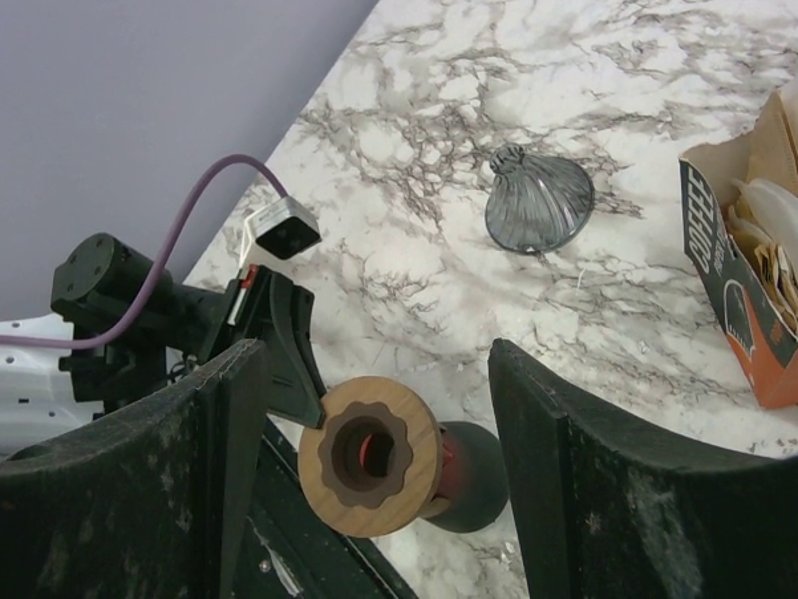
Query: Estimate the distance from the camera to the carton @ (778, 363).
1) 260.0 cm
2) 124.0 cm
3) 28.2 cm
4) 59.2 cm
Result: 3
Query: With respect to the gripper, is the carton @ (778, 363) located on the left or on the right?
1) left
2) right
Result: 2
